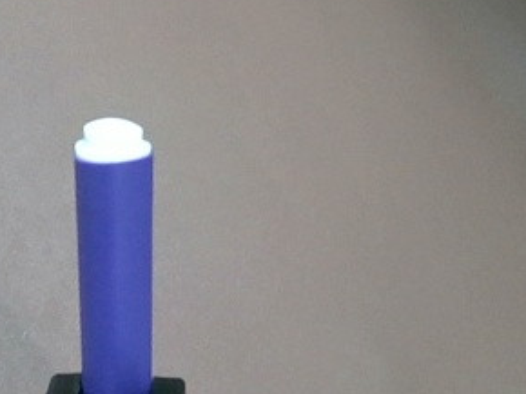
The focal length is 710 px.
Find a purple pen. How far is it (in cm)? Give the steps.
Pixel: (116, 311)
Edge pixels: (82, 350), (151, 350)
Apparent span = 151 − 82 = 69 px
Physical span ≈ 1.4 cm
Distance = focal length × physical span / apparent span = 710 × 1.4 / 69 = 14.4 cm
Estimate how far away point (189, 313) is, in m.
0.32
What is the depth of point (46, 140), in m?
0.34
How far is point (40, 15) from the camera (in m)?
0.37
